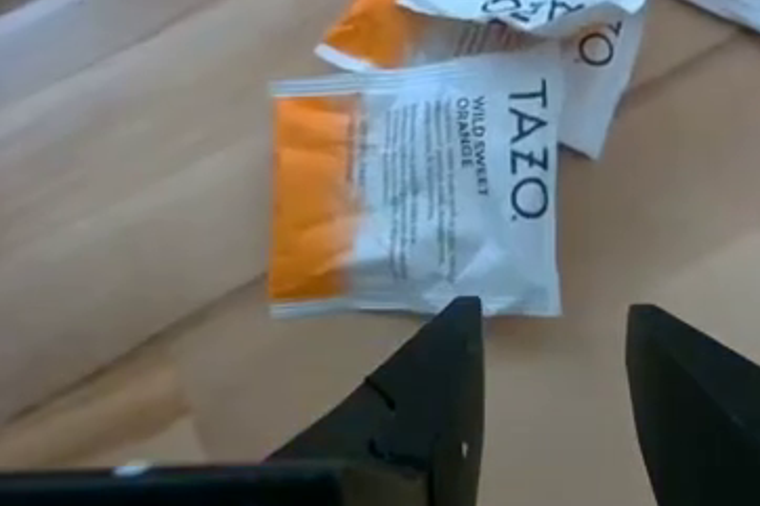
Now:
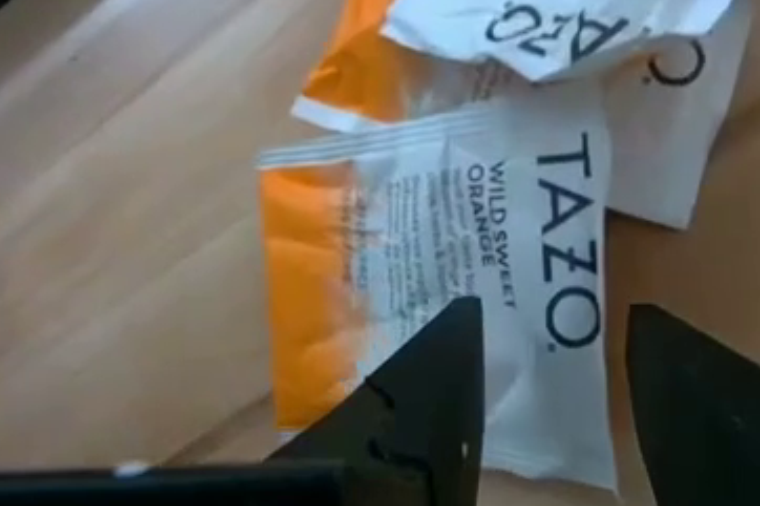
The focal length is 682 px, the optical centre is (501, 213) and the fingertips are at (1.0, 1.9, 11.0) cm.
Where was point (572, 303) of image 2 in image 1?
[529, 188]
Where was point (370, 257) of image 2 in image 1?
[369, 163]
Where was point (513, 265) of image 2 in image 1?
[488, 164]
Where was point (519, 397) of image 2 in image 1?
[487, 256]
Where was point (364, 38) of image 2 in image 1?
[381, 6]
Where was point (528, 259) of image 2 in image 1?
[499, 160]
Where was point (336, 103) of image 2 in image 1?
[350, 52]
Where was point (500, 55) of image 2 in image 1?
[499, 17]
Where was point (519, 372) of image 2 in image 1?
[488, 238]
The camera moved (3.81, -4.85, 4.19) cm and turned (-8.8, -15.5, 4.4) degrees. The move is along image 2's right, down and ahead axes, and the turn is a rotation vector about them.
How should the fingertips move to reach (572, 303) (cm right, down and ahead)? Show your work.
In image 1: (529, 188)
Lens distortion: small
Corrected for the turn = (529, 188) rotated by (8.8, 15.5, -4.4) degrees = (717, 67)
Shift in y = 67 − 303 = -236 px
Pixels from centre = 67 − 213 = -146 px
Depth = (focal length × move down − pixels from centre × move ahead) / shift = (682 × (-4.85) − (-146) × 4.19) / (-236) = (-3307.7 − (-611.74)) / (-236) = -2695.96 / (-236) = 11.4 cm
Right of the camera = (x − centre x) × depth / focal length = (572 − 501) × 11.4 / 682 = 1.2 cm
Down from the camera = (y − centre y) × depth / focal length = (303 − 213) × 11.4 / 682 = 1.5 cm
Offset = (right, down, depth) − fingertips = (1.2, 1.5, 11.4) − (1.0, 1.9, 11.0) = (0.2, -0.4, 0.4) cm
Between the fingers? maybe
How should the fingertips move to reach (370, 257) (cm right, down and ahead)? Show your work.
In image 1: (369, 163)
Lens distortion: small
Corrected for the turn = (369, 163) rotated by (8.8, 15.5, -4.4) degrees = (547, 60)
Shift in y = 60 − 257 = -197 px
Pixels from centre = 60 − 213 = -153 px
Depth = (focal length × move down − pixels from centre × move ahead) / shift = (682 × (-4.85) − (-153) × 4.19) / (-197) = (-3307.7 − (-641.07)) / (-197) = -2666.63 / (-197) = 13.5 cm
Right of the camera = (x − centre x) × depth / focal length = (370 − 501) × 13.5 / 682 = -2.6 cm
Down from the camera = (y − centre y) × depth / focal length = (257 − 213) × 13.5 / 682 = 0.9 cm
Offset = (right, down, depth) − fingertips = (-2.6, 0.9, 13.5) − (1.0, 1.9, 11.0) = (-3.6, -1.0, 2.5) cm
Between the fingers? no
